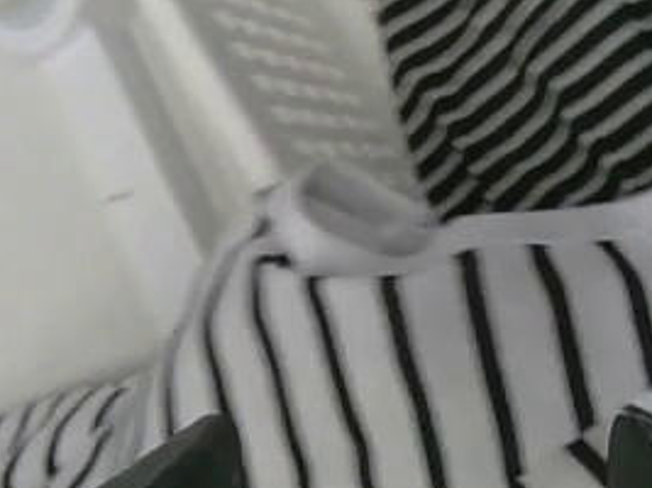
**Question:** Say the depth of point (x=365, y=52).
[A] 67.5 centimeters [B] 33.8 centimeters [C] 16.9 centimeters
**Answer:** B

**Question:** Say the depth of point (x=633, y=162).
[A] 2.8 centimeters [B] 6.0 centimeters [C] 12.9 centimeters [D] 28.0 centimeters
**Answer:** D

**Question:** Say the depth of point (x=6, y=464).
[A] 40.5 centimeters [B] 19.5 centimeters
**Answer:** A

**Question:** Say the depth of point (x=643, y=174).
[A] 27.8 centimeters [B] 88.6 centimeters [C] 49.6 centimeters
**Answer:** A

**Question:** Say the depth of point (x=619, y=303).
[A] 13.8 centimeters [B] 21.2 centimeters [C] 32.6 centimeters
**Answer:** B

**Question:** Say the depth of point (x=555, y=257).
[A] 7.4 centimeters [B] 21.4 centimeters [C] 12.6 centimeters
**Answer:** B

